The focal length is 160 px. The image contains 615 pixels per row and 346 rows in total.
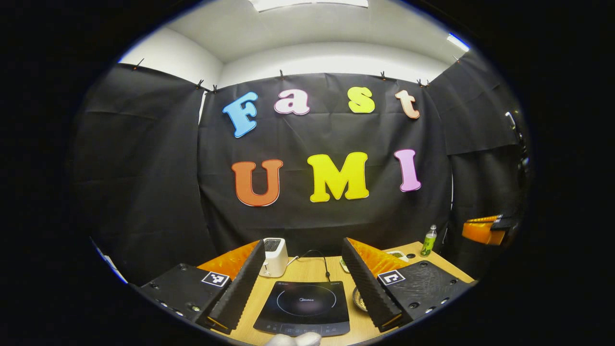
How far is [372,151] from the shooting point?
841 mm

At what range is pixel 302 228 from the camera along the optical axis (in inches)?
32.06

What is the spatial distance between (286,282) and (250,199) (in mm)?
548

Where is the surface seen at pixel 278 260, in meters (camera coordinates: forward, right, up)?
(0.526, -0.111, -0.390)

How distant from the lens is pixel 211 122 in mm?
876

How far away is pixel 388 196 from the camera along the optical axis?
0.797 meters

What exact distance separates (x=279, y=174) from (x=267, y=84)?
753 mm

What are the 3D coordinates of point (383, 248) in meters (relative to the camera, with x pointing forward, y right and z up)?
(0.768, 0.484, -0.521)

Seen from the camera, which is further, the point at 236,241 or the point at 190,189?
the point at 236,241

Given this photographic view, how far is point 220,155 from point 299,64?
3.409 feet

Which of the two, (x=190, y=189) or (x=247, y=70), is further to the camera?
(x=247, y=70)

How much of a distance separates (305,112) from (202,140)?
0.730 metres

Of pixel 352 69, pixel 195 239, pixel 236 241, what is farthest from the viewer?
pixel 352 69

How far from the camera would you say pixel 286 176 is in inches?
33.63

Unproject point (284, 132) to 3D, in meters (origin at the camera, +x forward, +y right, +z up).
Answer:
(0.875, -0.126, 0.291)

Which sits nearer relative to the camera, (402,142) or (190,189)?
(190,189)

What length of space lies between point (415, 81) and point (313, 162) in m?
1.391

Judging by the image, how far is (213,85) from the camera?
913 millimetres

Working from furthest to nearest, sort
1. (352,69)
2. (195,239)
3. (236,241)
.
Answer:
(352,69) → (236,241) → (195,239)

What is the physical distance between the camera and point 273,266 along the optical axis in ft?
1.654

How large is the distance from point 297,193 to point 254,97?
793mm

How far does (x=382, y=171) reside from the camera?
82.3cm

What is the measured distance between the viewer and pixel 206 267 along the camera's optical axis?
7.3 centimetres
